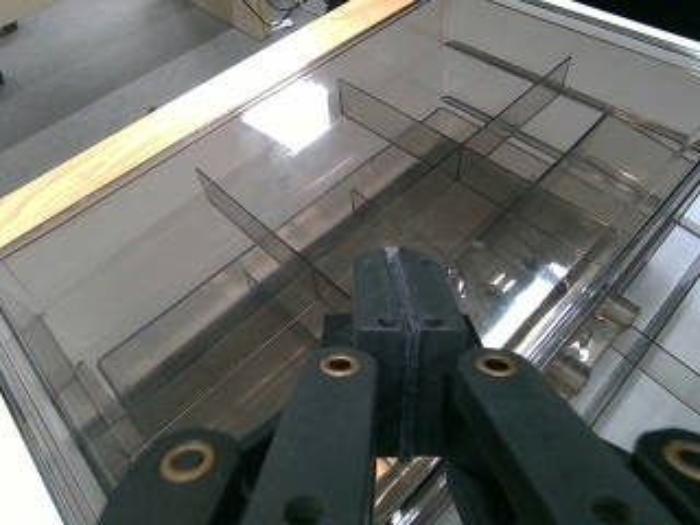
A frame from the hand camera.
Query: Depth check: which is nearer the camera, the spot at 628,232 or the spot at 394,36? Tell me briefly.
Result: The spot at 628,232, by the look of it.
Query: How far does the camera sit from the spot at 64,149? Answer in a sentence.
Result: It's about 126 cm away.
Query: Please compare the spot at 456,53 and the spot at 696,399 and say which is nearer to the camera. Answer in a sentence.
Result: I'd say the spot at 696,399.
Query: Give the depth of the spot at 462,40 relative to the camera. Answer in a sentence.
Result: It's 23 cm away.
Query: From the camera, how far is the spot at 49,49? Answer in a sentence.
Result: That's 156 cm.
